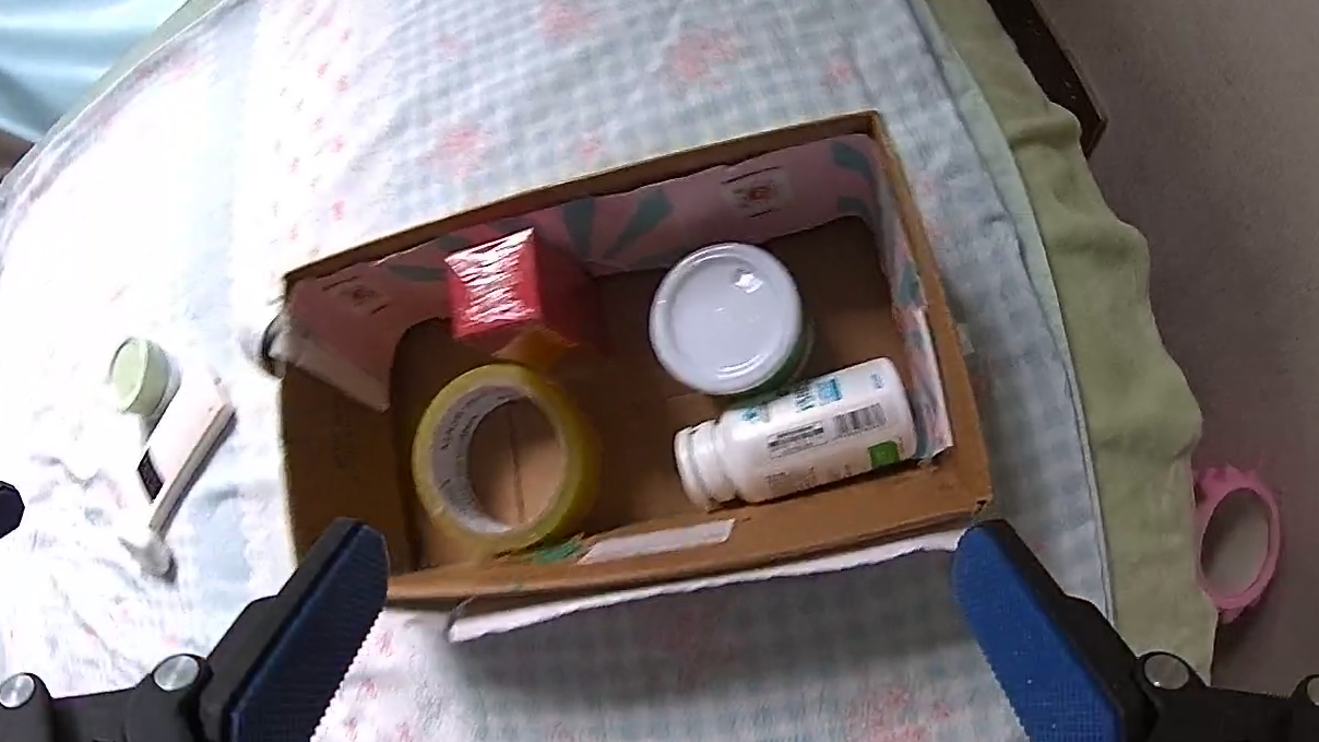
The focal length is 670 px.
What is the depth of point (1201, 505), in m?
0.342
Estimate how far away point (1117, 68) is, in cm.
44.9
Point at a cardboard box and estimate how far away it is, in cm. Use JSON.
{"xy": [820, 192], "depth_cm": 31.9}
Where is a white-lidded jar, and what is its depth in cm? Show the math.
Pixel: (729, 331)
Endpoints: (651, 339), (800, 302)
Apparent span = √((800 - 651)² + (339 - 302)²) = 154 px
Actual span ≈ 7.1 cm
Distance = focal length × actual span / apparent span = 670 × 7.1 / 154 = 30.9 cm
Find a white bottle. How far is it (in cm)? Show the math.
Pixel: (839, 425)
Endpoints: (679, 475), (908, 404)
Apparent span = √((908 - 679)² + (475 - 404)²) = 240 px
Actual span ≈ 10.9 cm
Distance = focal length × actual span / apparent span = 670 × 10.9 / 240 = 30.4 cm
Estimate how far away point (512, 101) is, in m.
0.429
